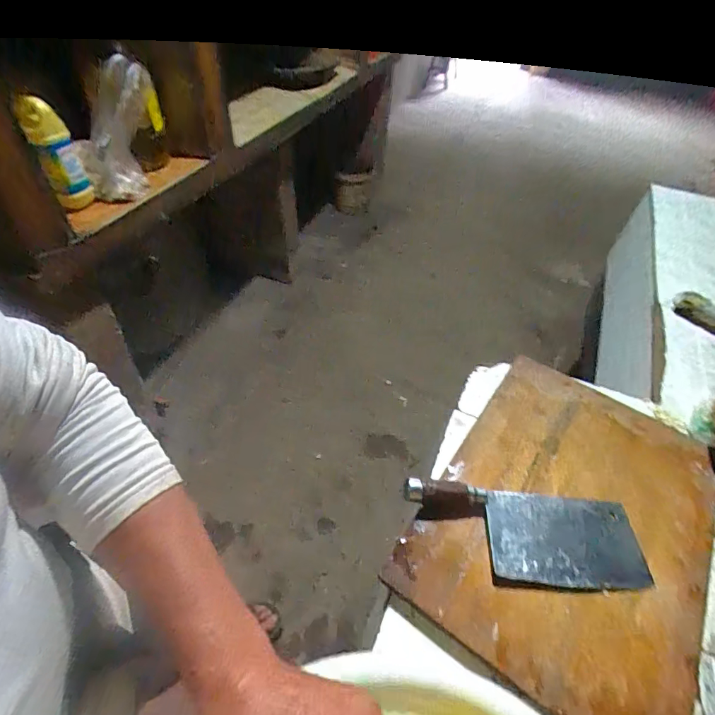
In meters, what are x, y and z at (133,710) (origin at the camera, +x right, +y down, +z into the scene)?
(-0.189, 0.298, 0.350)

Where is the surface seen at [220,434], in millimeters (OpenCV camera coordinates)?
(-523, 296, 1588)

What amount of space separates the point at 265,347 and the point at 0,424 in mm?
1384

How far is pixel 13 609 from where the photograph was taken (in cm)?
24.1

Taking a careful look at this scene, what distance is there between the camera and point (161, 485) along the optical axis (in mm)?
292

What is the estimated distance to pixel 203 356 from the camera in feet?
4.973

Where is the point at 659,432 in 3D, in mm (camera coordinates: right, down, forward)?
(461, 114, 633)

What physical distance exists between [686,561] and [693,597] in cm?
3.9

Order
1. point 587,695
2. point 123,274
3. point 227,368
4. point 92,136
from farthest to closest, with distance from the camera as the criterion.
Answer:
1. point 227,368
2. point 123,274
3. point 92,136
4. point 587,695

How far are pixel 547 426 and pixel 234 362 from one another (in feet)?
3.983

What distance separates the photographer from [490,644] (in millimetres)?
437

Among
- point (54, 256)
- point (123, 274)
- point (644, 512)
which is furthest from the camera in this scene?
point (123, 274)

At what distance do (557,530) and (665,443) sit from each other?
0.815 feet

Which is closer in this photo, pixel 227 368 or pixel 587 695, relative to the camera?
pixel 587 695

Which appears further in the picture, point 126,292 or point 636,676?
point 126,292

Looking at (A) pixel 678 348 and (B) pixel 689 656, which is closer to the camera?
(B) pixel 689 656

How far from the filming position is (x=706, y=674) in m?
0.443

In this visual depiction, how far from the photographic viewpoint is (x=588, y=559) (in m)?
0.496

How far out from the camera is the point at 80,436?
27.8cm

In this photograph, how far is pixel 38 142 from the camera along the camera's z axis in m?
0.889

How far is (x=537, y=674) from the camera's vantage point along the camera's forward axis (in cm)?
42.5

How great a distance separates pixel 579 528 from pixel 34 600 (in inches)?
21.63

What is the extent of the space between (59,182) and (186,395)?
0.800 metres
